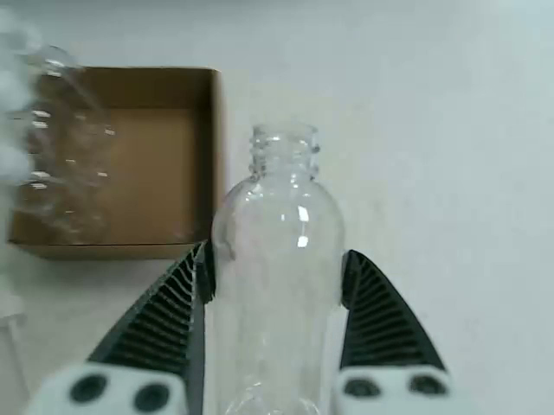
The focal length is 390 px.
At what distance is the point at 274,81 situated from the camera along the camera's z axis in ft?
1.37

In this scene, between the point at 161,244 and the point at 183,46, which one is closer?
the point at 161,244

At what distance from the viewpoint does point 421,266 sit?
34.6cm

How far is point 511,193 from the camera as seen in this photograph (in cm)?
38.0

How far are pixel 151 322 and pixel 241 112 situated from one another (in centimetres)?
32.9

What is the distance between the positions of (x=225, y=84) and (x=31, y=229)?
0.23 meters

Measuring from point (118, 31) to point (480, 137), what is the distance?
1.330 ft

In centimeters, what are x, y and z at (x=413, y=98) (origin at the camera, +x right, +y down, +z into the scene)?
(13.7, -11.6, 41.8)

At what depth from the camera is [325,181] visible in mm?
375

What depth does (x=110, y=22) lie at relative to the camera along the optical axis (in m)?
0.44

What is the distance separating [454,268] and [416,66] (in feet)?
0.75

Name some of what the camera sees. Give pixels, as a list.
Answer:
- clear bottle (277, 208)

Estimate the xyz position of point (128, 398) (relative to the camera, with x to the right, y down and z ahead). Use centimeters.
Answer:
(-2.8, 3.5, 7.1)

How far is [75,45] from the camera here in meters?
0.42

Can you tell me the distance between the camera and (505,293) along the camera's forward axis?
0.34 meters

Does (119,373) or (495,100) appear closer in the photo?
(119,373)

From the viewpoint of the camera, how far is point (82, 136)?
0.37m
